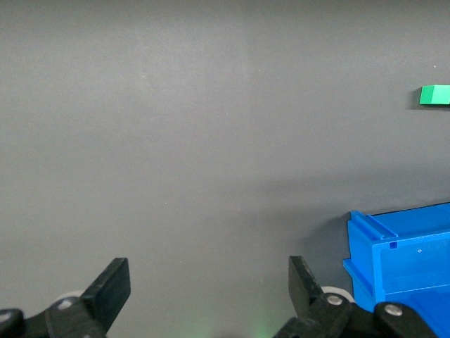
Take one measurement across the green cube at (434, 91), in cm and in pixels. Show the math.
Physical size ≈ 3.5 cm
Edges: (434, 103), (435, 85)
Apparent size = √((435 - 434)² + (103 - 85)²) = 18 px
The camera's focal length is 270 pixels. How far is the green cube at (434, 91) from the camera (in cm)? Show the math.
Distance from the camera = focal length · physical size / apparent size = 270 · 3.5 / 18 = 52.5 cm
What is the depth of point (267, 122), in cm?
56.2
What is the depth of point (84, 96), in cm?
55.3
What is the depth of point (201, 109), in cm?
55.8
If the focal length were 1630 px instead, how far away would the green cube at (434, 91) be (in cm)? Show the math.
Distance from the camera = focal length · physical size / apparent size = 1630 · 3.5 / 18 = 316.9 cm
